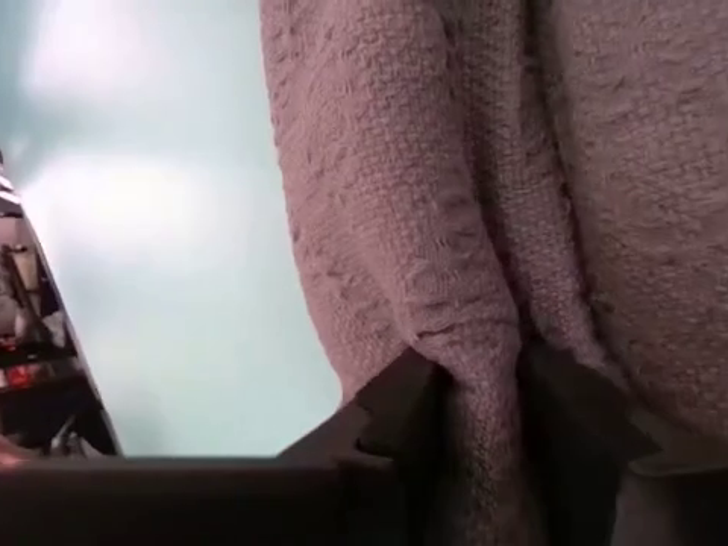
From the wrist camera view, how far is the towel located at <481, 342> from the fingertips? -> 0.7 in
